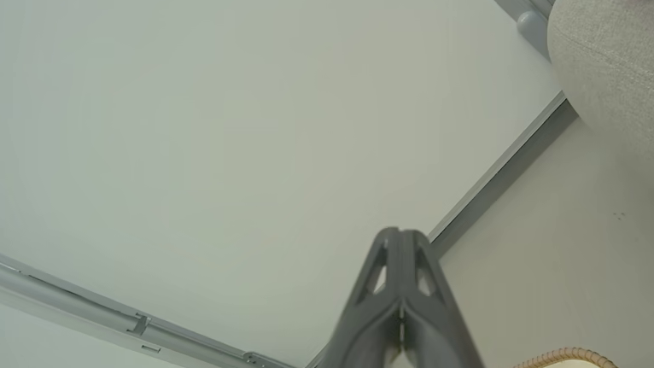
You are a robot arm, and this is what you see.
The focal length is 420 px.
Range to pixel (571, 283) (millimetres)?
Around 594 millimeters.
Tell me the distance from the viewpoint to pixel (258, 327). In millimetres, please.
Around 1037 millimeters.
Which lies at a shorter distance from the camera: pixel (532, 63) or pixel (624, 116)?
Pixel (624, 116).
Tell me the distance from the viewpoint to pixel (489, 308). In millimetres, please.
Around 723 millimeters.
How far apart, point to point, are pixel (77, 128) and pixel (571, 283) (millimetres)?
Around 884 millimeters.
